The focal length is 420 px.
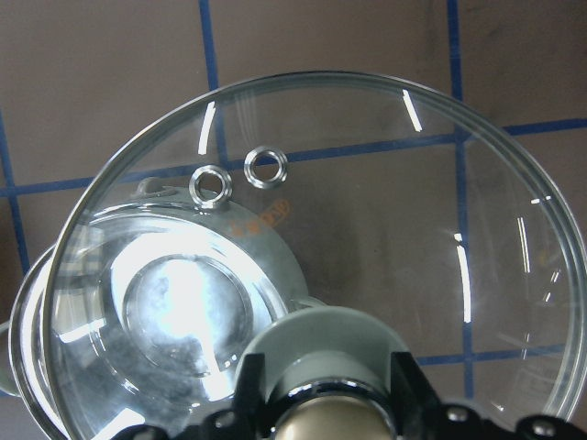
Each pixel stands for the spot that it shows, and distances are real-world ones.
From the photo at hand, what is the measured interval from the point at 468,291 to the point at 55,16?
1.665ft

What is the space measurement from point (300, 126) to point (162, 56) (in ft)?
0.578

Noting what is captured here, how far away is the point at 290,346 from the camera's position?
0.151 metres

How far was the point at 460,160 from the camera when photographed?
41.4 cm

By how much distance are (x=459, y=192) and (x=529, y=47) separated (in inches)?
6.11

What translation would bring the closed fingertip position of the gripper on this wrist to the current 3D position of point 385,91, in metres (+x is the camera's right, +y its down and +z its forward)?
(0.028, -0.117, 0.030)

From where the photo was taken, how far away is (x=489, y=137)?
7.65 inches

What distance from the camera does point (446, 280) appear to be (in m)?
0.438

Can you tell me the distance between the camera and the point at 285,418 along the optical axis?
0.125 meters

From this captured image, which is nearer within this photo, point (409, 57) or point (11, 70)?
point (409, 57)

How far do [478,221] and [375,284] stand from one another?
12.0 cm

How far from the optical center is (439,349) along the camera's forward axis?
1.487 ft

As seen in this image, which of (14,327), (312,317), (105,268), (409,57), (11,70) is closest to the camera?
(312,317)

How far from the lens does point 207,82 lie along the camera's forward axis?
1.416ft

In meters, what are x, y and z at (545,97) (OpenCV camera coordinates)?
(0.240, -0.117, 0.412)

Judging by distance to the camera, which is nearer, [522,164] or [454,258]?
[522,164]

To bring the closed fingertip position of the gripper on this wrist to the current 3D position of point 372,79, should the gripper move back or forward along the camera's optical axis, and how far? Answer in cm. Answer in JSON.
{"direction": "forward", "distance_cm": 2.5}

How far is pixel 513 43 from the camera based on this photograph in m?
0.407

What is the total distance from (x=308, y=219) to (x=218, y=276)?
174mm

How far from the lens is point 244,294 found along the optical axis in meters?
0.273

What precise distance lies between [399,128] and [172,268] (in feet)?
0.836

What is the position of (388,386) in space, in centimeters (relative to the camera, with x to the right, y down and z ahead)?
(3.1, 5.8, 14.6)

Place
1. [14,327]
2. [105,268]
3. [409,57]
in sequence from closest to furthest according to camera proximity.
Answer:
[105,268]
[14,327]
[409,57]

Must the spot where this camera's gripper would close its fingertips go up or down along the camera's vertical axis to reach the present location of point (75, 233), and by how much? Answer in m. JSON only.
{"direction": "up", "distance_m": 0.053}

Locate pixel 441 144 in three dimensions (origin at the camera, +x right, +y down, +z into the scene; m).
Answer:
(0.140, -0.072, 0.417)

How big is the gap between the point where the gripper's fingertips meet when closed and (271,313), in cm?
12.0
